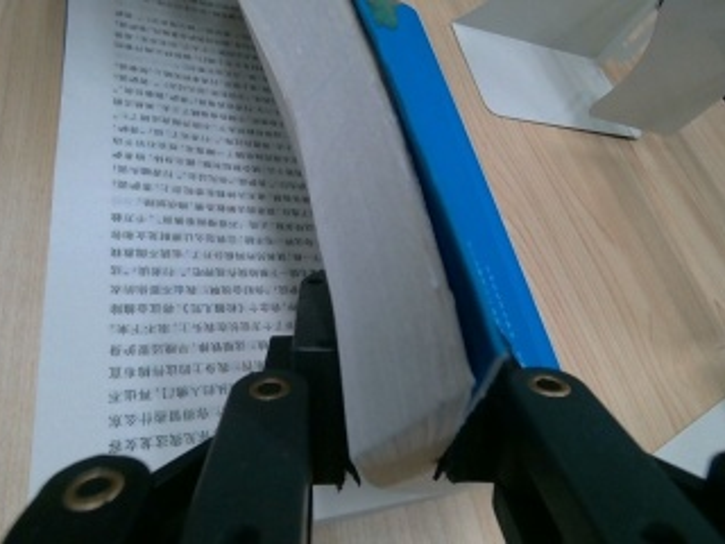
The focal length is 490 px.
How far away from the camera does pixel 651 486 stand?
0.183 feet

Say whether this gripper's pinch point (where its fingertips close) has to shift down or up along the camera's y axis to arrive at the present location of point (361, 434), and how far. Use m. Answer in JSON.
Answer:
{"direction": "down", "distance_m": 0.020}

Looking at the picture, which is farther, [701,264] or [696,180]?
[696,180]

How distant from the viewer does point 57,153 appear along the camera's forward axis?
0.177 metres

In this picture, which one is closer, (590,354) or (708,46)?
(590,354)

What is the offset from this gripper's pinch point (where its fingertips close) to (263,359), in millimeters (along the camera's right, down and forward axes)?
(-37, 24, 58)

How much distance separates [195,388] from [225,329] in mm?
23

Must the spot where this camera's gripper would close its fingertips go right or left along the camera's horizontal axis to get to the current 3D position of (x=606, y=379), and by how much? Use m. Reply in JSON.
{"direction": "right", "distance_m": 0.108}

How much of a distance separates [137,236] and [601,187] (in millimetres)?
268

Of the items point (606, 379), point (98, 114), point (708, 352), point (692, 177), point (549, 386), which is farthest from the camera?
point (692, 177)

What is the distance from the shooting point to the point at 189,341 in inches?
6.42

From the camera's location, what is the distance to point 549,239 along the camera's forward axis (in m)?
0.264

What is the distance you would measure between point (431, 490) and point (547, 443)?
0.396 feet

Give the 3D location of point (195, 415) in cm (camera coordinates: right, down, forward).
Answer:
(-5.3, 4.5, 15.3)

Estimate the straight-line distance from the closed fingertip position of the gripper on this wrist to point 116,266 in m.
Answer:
0.103

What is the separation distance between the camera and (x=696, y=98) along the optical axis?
0.308 m

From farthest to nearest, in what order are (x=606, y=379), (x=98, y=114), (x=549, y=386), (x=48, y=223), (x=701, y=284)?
(x=701, y=284) → (x=606, y=379) → (x=98, y=114) → (x=48, y=223) → (x=549, y=386)

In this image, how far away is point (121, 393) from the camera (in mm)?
147

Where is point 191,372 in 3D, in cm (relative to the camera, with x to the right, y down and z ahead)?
(-5.6, 3.3, 15.8)

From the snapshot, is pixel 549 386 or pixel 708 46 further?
pixel 708 46

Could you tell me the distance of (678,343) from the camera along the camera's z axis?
26.4cm

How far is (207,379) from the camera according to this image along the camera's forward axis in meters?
0.159

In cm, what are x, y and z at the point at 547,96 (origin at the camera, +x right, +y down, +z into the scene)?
(12.4, -11.8, 33.7)

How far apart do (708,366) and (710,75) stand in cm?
16.6

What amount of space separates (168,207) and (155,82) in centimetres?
6.7

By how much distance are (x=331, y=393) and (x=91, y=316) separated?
108mm

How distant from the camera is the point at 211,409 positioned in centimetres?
15.5
